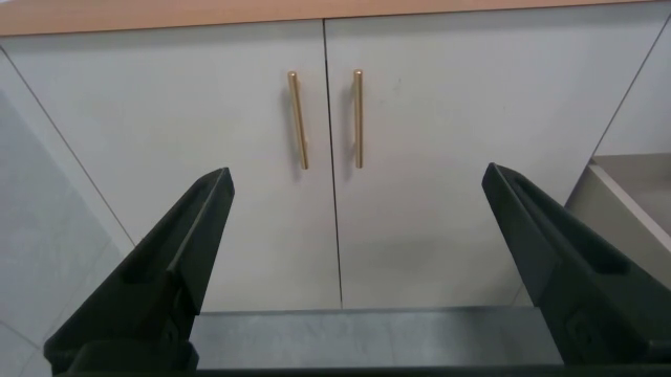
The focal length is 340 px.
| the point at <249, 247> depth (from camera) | 60.3 cm |
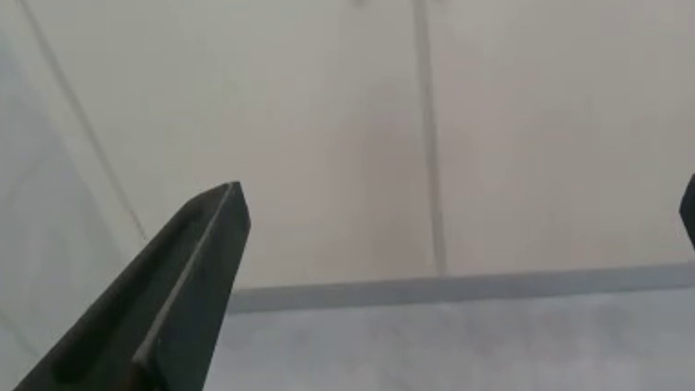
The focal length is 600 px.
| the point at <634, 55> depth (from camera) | 56.8 cm |
